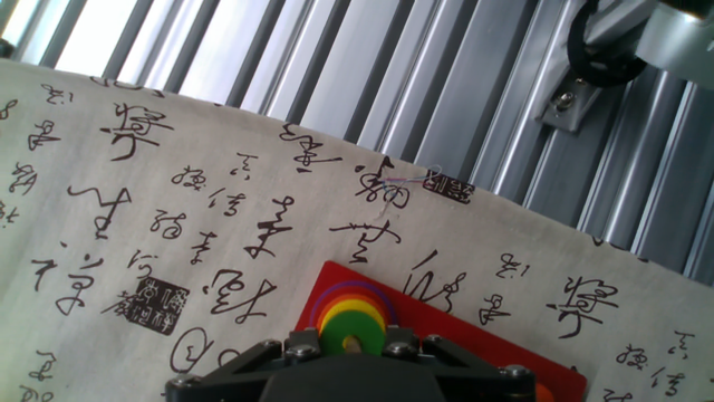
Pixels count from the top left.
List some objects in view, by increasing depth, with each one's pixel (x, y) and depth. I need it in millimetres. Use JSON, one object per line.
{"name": "colorful stacking ring toy", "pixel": [346, 309], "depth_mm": 274}
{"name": "red board", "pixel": [565, 384], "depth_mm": 311}
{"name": "calligraphy print cloth", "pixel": [147, 237], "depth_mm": 315}

